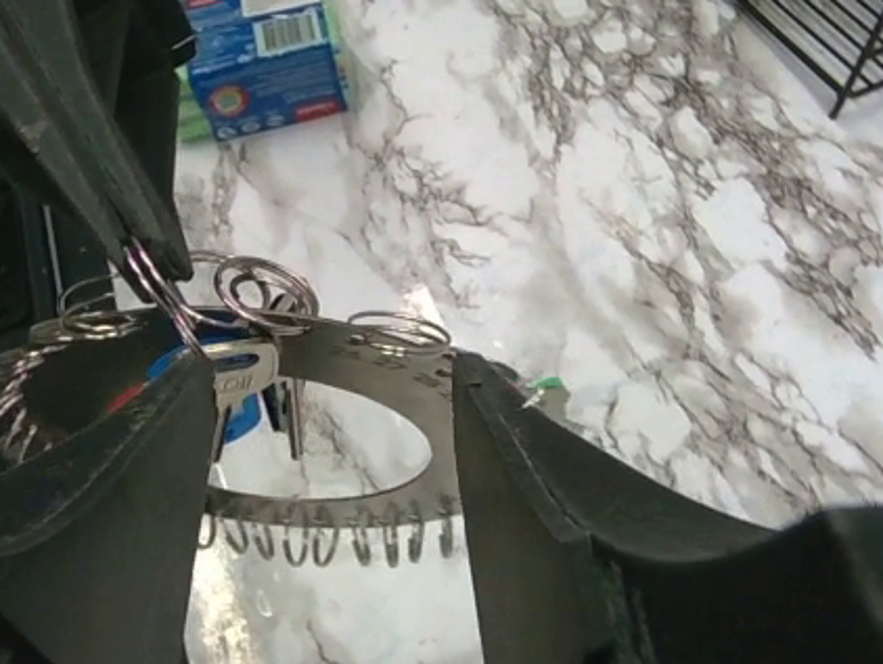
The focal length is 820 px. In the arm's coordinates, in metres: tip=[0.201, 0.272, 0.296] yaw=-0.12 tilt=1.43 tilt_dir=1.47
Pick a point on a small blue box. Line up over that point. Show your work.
Small blue box: pixel (266, 70)
Going straight down, the gripper lands at: (418, 619)
Offset right in the picture ≈ -0.077 m
Offset up in the picture ≈ 0.306 m
Picture right, in the arm's axes = (cos(yaw), sin(yaw)) = (cos(-0.12), sin(-0.12)) = (0.993, -0.120)
Picture up, in the arm's axes = (-sin(yaw), cos(yaw)) = (0.120, 0.993)
Move = offset right · picture right + offset up · picture up = -0.077 · (0.993, -0.120) + 0.306 · (0.120, 0.993) = (-0.040, 0.313) m
Target = tip + move = (0.201, 0.272) + (-0.040, 0.313) = (0.161, 0.585) m
Distance to move = √((-0.040)² + 0.313²) = 0.316 m
Lined up to begin with (within 0.02 m)? 0.316 ≥ 0.02, so no
